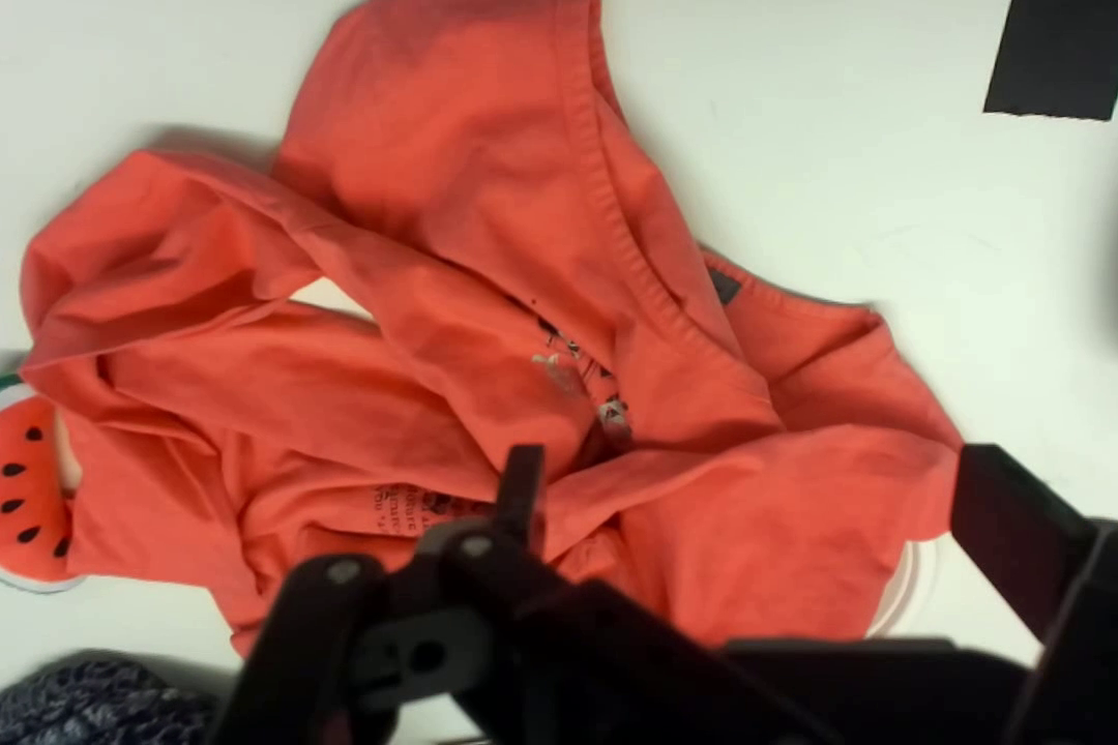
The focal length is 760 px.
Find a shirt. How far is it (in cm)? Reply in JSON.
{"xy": [472, 135], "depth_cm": 31.9}
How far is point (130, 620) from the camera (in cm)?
48.3
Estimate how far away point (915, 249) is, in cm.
33.6
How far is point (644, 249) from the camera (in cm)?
31.8
